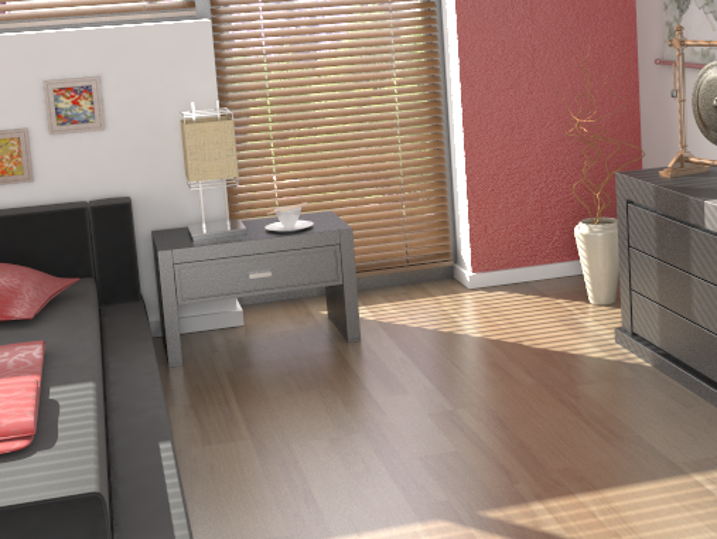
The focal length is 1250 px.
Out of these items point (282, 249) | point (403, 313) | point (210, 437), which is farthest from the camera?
point (403, 313)

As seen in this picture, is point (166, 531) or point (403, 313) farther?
point (403, 313)

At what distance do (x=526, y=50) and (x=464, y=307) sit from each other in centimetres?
111

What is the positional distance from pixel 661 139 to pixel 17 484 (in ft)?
10.7

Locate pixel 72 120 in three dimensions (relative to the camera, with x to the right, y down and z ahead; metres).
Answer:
(-1.07, -0.56, 4.72)

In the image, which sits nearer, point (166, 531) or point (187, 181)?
point (166, 531)

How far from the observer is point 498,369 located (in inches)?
166

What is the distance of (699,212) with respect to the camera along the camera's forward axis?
3680mm

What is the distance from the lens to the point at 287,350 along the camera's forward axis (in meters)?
4.63

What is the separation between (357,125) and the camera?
5254mm

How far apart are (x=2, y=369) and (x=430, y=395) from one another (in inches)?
51.7

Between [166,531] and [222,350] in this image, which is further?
[222,350]

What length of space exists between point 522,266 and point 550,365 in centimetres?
118

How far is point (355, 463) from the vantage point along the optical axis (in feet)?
11.6

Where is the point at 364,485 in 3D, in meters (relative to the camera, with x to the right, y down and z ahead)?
(0.02, 0.57, 3.36)

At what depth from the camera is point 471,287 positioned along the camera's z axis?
529 centimetres

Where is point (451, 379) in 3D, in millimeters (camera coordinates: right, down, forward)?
(308, 360, 4149)

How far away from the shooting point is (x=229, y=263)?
178 inches

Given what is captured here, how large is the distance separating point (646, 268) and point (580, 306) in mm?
810

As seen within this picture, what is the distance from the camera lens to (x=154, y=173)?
483cm

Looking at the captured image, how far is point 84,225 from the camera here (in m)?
4.63

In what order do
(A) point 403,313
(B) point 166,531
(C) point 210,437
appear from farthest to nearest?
1. (A) point 403,313
2. (C) point 210,437
3. (B) point 166,531

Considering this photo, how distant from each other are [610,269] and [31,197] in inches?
87.0
